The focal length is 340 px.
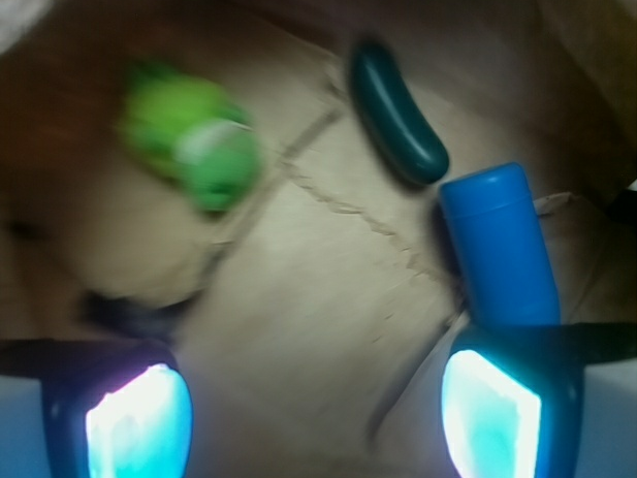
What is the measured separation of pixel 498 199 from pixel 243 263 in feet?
0.362

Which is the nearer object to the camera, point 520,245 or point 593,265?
point 520,245

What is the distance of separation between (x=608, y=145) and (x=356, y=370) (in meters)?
0.156

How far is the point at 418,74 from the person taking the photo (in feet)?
0.553

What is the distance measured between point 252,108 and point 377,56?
64 mm

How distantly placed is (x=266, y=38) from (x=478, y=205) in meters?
0.131

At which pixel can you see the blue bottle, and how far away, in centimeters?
(500, 247), 13.0 centimeters

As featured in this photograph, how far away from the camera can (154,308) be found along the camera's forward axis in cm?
15.2

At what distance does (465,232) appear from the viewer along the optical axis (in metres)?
0.134

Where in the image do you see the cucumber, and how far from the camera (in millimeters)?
(396, 113), 150 millimeters

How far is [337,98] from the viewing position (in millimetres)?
168

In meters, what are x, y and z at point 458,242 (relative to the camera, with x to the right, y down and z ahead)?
(0.056, 0.001, 0.138)

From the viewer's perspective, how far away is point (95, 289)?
0.151 meters

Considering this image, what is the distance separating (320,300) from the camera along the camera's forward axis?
0.525 feet

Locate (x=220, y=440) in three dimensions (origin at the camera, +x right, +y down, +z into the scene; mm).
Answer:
(-45, 94, 151)

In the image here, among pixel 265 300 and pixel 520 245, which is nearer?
pixel 520 245

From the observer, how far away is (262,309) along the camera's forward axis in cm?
15.8

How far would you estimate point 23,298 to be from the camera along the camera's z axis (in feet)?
0.493
